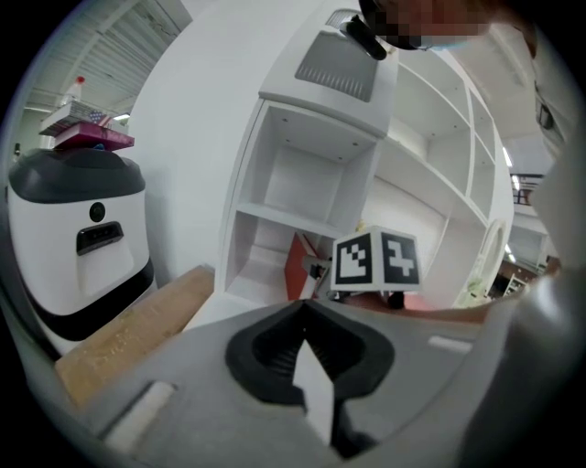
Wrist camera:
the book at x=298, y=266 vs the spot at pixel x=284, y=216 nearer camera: The spot at pixel x=284, y=216
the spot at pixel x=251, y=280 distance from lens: 16.4in
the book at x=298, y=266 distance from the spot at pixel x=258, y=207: 7.5in
